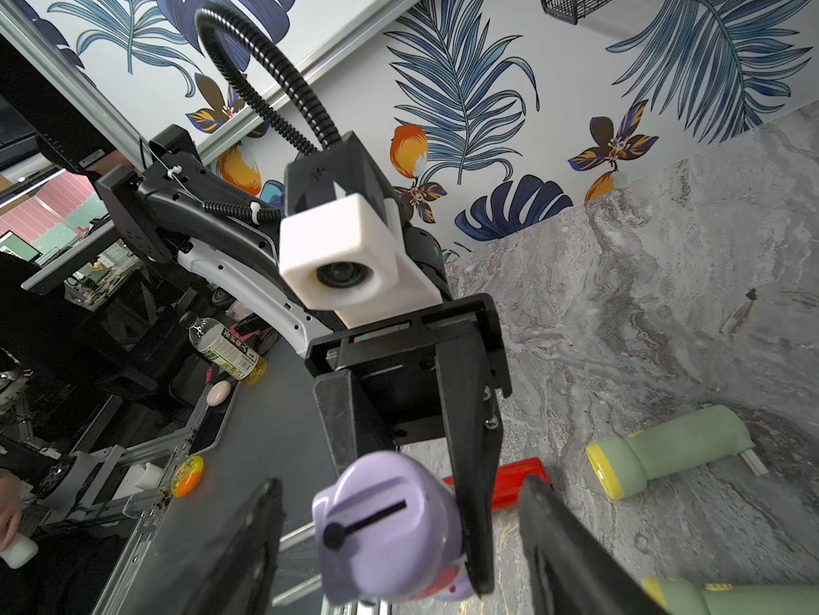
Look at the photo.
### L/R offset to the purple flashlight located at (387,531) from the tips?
Roughly 0.4 cm to the left.

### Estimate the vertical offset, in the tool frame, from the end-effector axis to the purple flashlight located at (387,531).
Just 0.7 cm down.

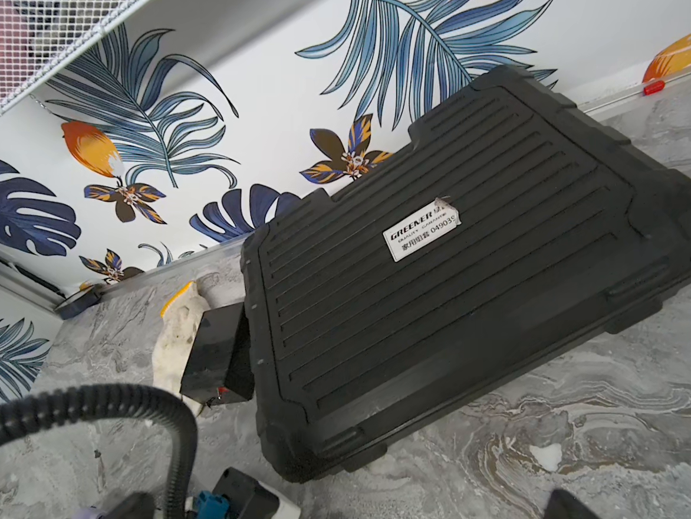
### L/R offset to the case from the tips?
Roughly 7.5 cm to the right.

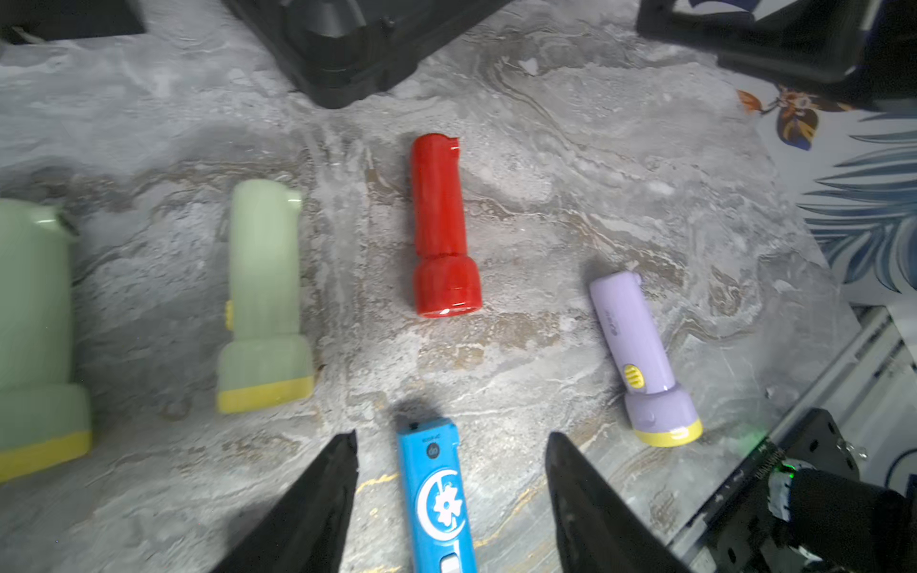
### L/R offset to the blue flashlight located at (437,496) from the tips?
Roughly 0.8 cm to the left.

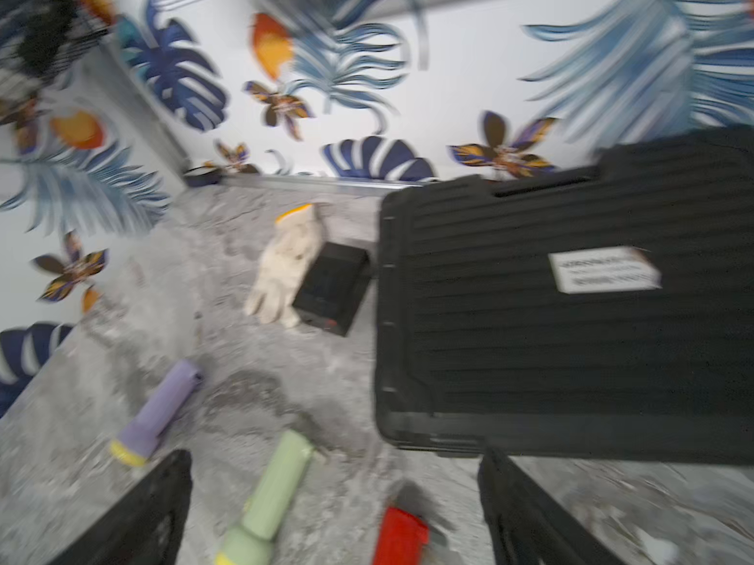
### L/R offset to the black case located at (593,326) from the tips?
Roughly 20.0 cm to the right.

